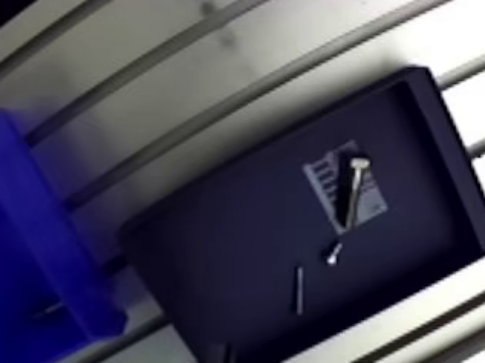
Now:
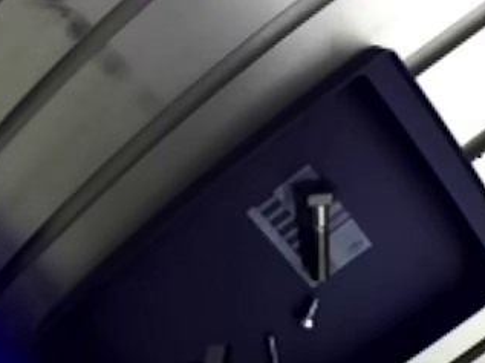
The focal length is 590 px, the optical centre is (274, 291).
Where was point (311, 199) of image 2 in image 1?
[353, 162]
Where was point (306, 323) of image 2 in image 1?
[330, 260]
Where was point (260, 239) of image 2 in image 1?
[308, 189]
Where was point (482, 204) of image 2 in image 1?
[475, 194]
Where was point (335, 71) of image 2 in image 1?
[384, 78]
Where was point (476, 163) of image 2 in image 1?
[475, 161]
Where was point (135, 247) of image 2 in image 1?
[221, 172]
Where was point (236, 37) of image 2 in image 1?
[319, 40]
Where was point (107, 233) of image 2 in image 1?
[192, 165]
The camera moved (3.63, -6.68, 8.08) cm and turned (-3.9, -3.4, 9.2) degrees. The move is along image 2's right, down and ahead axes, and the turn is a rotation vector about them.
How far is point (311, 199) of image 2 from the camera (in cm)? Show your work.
Match in image 1: (353, 162)
Lens distortion: small
With the camera's turn undone = (353, 162) rotated by (3.9, 3.4, -9.2) degrees = (365, 104)
Shift in y = 104 - 199 = -95 px
Pixels from centre = 104 - 291 = -187 px
Depth = (focal length · move down - pixels from centre · move ahead) / shift = (590 · (-6.68) - (-187) · 8.08) / (-95) = (-3941.2 - (-1510.96)) / (-95) = -2430.24 / (-95) = 25.6 cm
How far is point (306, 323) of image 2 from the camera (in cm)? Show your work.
Match in image 1: (330, 260)
Lens distortion: small
With the camera's turn undone = (330, 260) rotated by (3.9, 3.4, -9.2) degrees = (357, 208)
Shift in y = 208 - 323 = -115 px
Pixels from centre = 208 - 291 = -83 px
Depth = (focal length · move down - pixels from centre · move ahead) / shift = (590 · (-6.68) - (-83) · 8.08) / (-115) = (-3941.2 - (-670.64)) / (-115) = -3270.56 / (-115) = 28.4 cm
